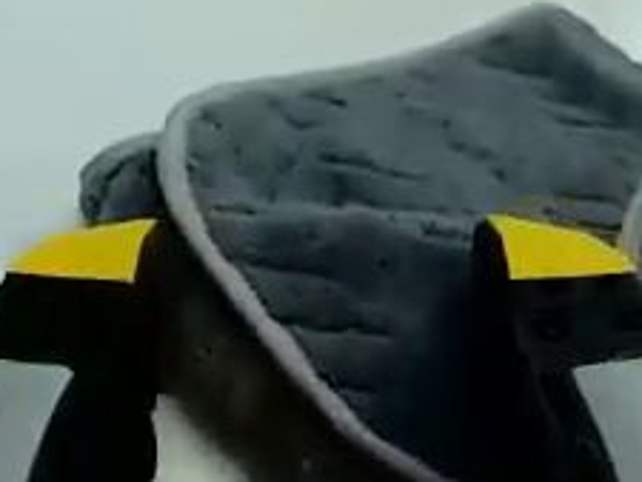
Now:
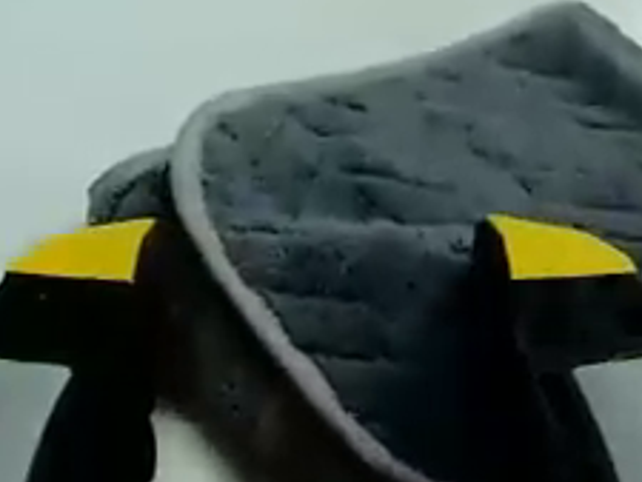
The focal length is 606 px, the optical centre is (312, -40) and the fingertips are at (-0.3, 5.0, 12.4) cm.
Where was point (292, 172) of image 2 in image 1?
[272, 161]
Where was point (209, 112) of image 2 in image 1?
[194, 104]
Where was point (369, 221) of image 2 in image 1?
[343, 204]
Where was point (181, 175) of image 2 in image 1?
[167, 160]
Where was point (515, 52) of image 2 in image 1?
[493, 53]
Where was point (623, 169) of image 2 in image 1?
[599, 163]
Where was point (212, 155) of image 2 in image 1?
[196, 142]
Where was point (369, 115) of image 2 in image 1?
[348, 110]
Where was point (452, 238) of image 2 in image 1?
[424, 222]
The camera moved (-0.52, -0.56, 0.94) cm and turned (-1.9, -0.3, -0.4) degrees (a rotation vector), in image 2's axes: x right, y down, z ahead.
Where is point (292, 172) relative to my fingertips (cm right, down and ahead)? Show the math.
In image 1: (272, 161)
Lens distortion: small
Without the rotation = (272, 161) rotated by (1.9, 0.3, 0.4) degrees = (274, 139)
Disparity in y = 139 - 172 = -33 px
Pixels from centre = 139 - (-40) = 179 px
Depth = (focal length · move down - pixels from centre · move ahead) / disparity = (606 · (-0.56) - 179 · 0.94) / (-33) = (-339.36 - 168.26) / (-33) = -507.62 / (-33) = 15.4 cm
Right of the camera ≈ -0.6 cm
Down from the camera ≈ 5.7 cm
Offset = (right, down, depth) - fingertips = (-0.6, 5.7, 15.4) - (-0.3, 5.0, 12.4) = (-0.3, 0.7, 3.0) cm
If I closed now, would that point be between the fingertips? no
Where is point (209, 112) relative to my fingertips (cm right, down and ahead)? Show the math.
In image 1: (194, 104)
Lens distortion: small
Without the rotation = (194, 104) rotated by (1.9, 0.3, 0.4) degrees = (197, 82)
Disparity in y = 82 - 112 = -30 px
Pixels from centre = 82 - (-40) = 122 px
Depth = (focal length · move down - pixels from centre · move ahead) / disparity = (606 · (-0.56) - 122 · 0.94) / (-30) = (-339.36 - 114.68) / (-30) = -454.04 / (-30) = 15.1 cm
Right of the camera ≈ -2.7 cm
Down from the camera ≈ 3.9 cm
Offset = (right, down, depth) - fingertips = (-2.7, 3.9, 15.1) - (-0.3, 5.0, 12.4) = (-2.4, -1.1, 2.7) cm
If I closed now, would that point be between the fingertips? no
